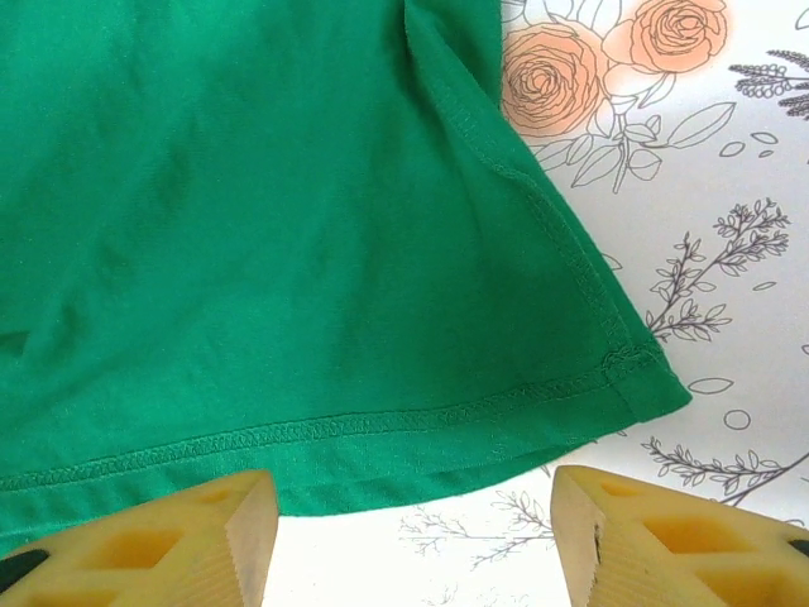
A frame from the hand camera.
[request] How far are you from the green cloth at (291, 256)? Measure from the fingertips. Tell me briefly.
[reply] 10.0 centimetres, roughly.
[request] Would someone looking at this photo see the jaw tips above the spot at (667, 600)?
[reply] Yes.
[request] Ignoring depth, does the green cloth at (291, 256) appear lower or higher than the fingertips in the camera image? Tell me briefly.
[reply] The green cloth at (291, 256) is higher in the camera image.
